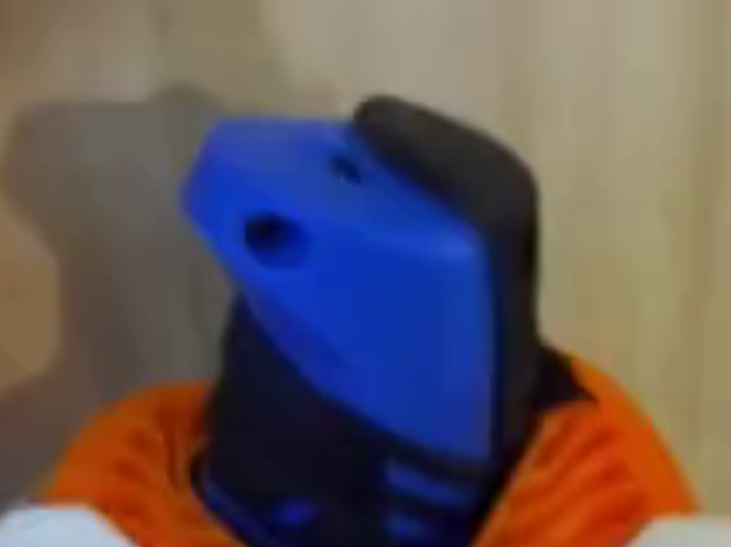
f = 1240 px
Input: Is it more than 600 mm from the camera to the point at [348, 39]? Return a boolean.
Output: False
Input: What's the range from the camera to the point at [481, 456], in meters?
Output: 0.149 m.
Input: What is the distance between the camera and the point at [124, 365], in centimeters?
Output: 21.3 cm.
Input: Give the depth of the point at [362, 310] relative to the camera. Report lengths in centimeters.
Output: 14.7 cm.
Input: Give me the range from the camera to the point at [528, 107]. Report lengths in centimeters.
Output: 28.3 cm.
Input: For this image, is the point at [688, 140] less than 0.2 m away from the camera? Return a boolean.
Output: False
